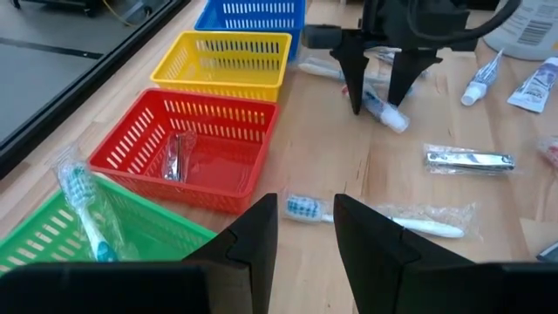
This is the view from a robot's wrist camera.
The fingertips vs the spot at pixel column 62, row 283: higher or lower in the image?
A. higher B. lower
A
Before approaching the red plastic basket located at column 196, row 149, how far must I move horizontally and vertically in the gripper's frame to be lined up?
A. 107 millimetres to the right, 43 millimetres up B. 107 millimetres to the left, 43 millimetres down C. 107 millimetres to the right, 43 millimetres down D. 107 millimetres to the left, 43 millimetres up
B
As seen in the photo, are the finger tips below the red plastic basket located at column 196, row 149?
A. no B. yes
B
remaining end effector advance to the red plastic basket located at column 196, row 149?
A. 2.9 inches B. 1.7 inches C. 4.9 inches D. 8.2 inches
D
